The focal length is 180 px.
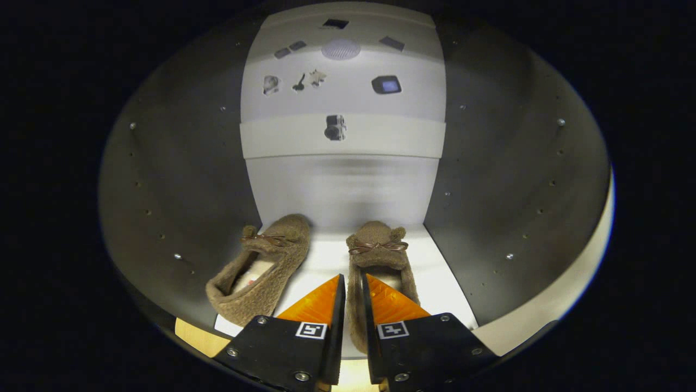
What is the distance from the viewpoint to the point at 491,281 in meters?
0.148

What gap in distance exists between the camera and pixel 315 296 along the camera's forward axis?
0.340 feet

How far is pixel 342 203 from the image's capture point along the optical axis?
0.331 meters

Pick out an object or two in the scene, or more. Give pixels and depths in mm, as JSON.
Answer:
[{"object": "white cabinet floor", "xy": [435, 272], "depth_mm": 256}, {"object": "open shoe cabinet", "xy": [489, 179], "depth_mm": 170}]

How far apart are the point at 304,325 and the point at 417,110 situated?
0.328m

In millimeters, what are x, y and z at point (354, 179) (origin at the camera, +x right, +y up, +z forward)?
(3, 47, 305)

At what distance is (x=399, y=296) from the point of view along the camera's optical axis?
0.100 meters

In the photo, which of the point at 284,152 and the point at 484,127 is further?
the point at 284,152

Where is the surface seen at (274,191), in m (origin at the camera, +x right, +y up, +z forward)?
(-0.145, 0.025, 0.309)

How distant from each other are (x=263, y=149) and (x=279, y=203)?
121 millimetres

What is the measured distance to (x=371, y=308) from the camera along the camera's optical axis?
89mm

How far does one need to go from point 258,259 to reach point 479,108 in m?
0.370

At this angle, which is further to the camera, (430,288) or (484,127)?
(430,288)

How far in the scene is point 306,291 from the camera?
22.9 cm

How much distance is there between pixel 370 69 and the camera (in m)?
0.206

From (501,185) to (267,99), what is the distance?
1.183 ft

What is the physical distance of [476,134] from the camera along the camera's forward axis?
181 millimetres

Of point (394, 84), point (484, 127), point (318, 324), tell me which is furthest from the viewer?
point (394, 84)
